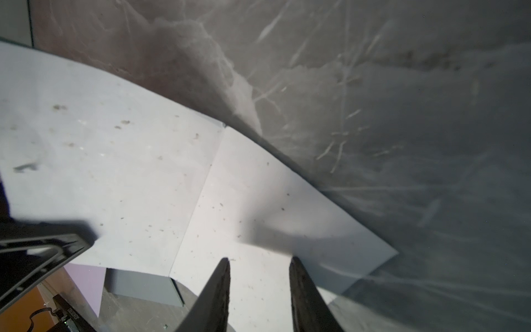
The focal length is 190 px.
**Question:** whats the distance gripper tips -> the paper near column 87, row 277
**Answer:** 25.5 cm

